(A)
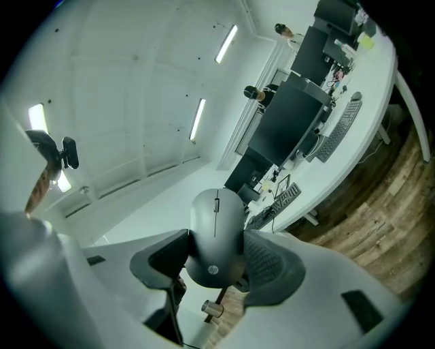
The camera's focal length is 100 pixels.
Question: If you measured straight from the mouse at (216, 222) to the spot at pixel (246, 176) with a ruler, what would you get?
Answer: 1.32 m

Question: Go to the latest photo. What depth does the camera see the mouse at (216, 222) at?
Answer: 0.10 m

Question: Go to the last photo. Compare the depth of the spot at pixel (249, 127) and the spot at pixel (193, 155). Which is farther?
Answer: the spot at pixel (193, 155)

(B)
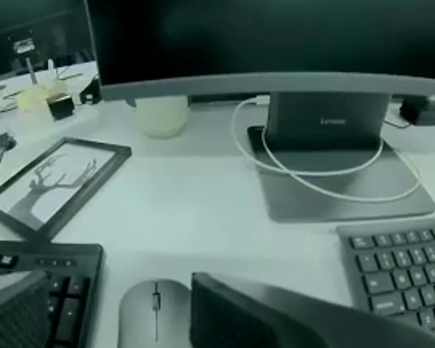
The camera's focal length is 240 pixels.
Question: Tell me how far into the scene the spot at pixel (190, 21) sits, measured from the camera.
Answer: 0.18 m

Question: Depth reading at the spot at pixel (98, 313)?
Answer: 0.17 m

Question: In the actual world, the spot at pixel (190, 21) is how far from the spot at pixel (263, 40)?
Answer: 0.06 m

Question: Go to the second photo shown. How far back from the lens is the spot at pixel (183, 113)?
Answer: 0.38 m

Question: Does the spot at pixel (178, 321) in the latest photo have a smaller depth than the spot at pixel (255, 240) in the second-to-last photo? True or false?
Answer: false

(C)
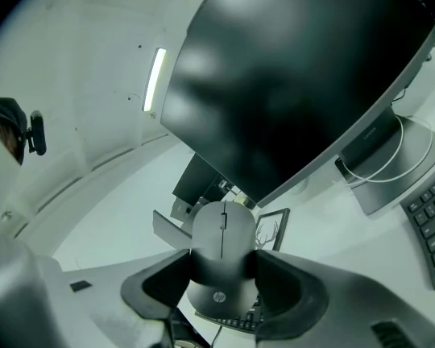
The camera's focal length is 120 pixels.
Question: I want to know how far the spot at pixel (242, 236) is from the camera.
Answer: 0.10 m

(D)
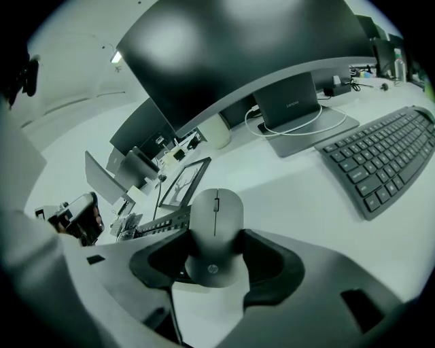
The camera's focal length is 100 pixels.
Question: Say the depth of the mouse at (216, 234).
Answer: 0.09 m

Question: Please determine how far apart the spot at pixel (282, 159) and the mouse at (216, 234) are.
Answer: 0.17 m

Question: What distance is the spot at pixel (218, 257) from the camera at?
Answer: 0.09 m

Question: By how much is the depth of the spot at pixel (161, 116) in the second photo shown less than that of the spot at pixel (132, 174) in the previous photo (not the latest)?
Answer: 1.99 m

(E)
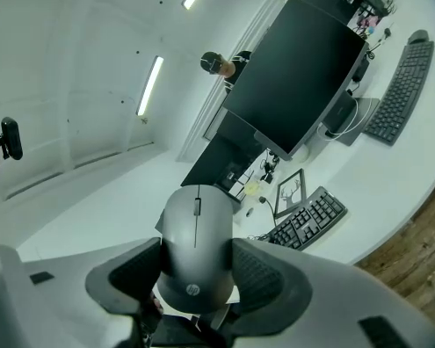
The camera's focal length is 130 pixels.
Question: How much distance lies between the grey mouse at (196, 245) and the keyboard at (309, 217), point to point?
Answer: 0.39 m

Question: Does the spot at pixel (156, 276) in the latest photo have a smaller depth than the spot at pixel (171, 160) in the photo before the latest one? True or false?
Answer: true

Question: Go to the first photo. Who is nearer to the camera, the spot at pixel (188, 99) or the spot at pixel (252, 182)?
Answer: the spot at pixel (252, 182)

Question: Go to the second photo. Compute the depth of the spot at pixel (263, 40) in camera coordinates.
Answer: 0.19 m

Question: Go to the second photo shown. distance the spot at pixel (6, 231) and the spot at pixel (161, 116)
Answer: 0.28 m

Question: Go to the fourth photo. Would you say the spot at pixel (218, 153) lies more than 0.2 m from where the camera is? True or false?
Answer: true

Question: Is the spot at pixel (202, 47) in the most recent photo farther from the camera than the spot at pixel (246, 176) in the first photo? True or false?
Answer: true

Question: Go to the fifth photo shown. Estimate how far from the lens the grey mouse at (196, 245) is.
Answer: 0.10 m

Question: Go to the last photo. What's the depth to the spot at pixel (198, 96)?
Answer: 3.03 m

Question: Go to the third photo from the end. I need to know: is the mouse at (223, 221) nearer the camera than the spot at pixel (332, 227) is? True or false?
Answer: true

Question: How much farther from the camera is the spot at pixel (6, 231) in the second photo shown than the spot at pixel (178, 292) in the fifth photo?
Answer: 0.13 m

